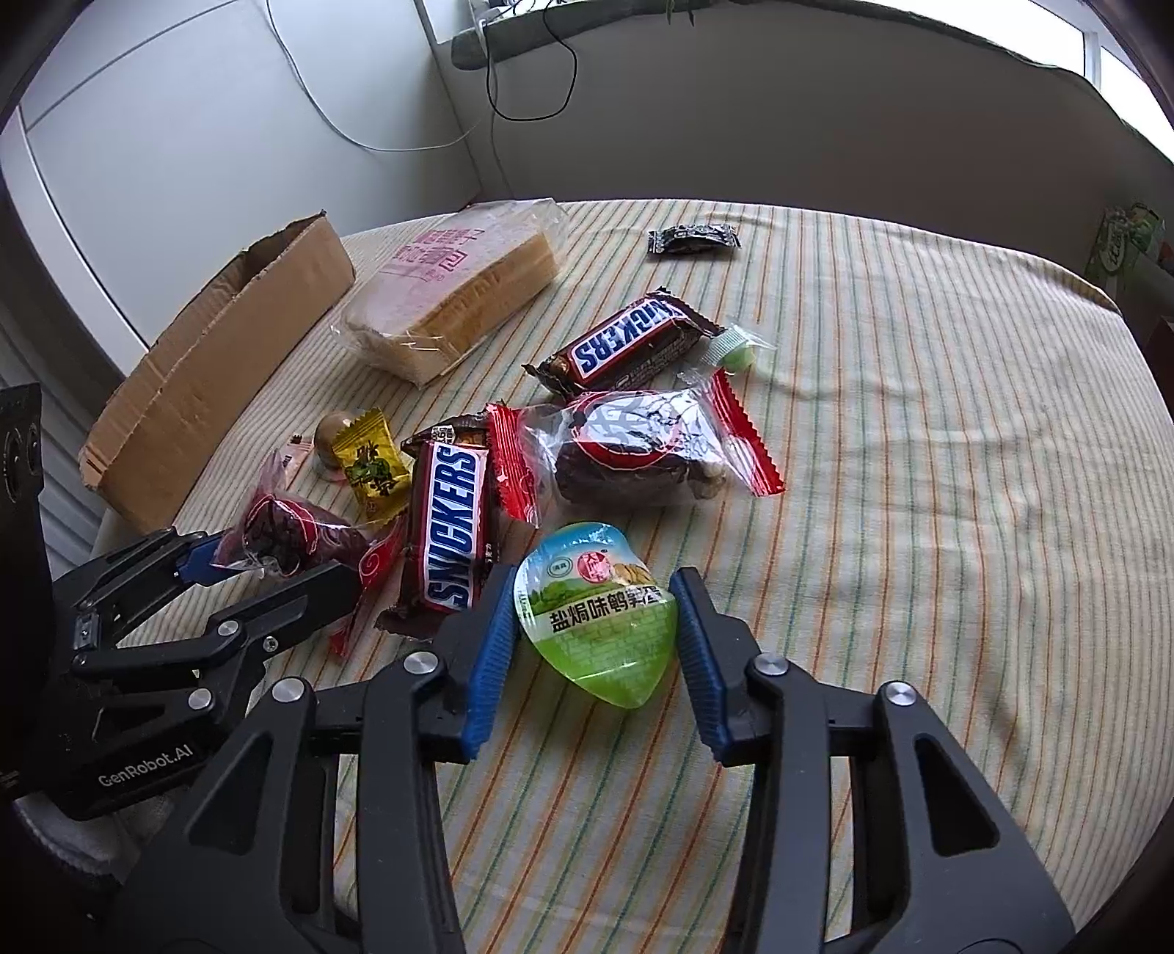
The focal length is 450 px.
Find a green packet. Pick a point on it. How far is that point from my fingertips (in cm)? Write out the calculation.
Where the fingertips would meet: pixel (593, 587), depth ≈ 12.9 cm
Green packet: pixel (588, 601), depth ≈ 10.9 cm
Ahead = object depth − fingertip depth = 10.9 − 12.9 = -2.0 cm
Right of the fingertips ≈ -0.1 cm
Down from the fingertips ≈ -0.2 cm
Distance = √(ahead² + right² + down²) = √((-2.0)² + (-0.1)² + (-0.2)²) = 2.0 cm
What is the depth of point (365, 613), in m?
0.140
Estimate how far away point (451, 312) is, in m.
0.192
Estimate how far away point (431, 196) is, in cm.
62.8
